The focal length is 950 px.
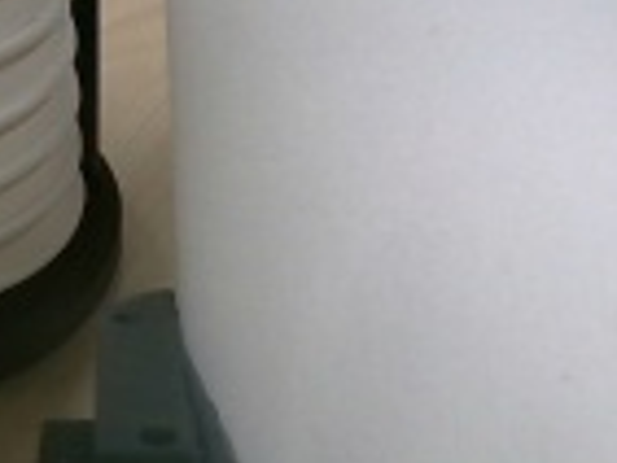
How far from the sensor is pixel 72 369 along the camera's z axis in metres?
0.209

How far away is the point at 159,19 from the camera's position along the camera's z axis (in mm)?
327

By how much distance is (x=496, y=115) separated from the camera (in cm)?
7.8

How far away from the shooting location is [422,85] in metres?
0.083

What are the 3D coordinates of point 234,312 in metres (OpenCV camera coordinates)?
(-0.007, 0.008, 0.091)

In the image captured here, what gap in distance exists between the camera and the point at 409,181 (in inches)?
3.12

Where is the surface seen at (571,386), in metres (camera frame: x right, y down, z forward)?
(0.017, 0.010, 0.066)

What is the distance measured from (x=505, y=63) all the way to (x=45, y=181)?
5.43 inches

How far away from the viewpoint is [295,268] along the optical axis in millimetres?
85

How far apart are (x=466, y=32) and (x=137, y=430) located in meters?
0.043

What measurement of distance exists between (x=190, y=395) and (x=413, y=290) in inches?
1.03

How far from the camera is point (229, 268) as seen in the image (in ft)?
0.306

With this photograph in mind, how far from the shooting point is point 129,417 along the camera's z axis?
8.3cm

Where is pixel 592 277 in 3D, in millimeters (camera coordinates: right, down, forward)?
(19, 3, 69)

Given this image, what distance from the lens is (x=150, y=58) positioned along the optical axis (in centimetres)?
30.9
